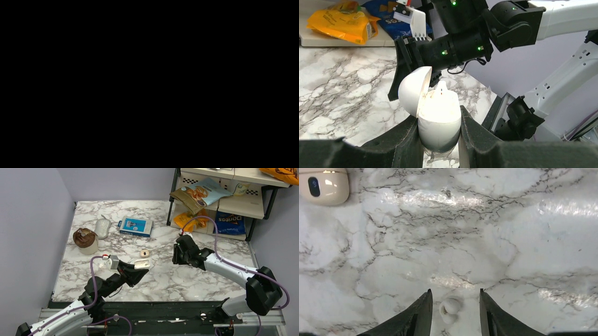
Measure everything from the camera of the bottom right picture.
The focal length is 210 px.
Looking down the gripper's axis, the fingertips are behind the beige case near <322, 180> by five inches.
The lateral shift required before the jaws line up with the beige case near <322, 180> is five inches left.
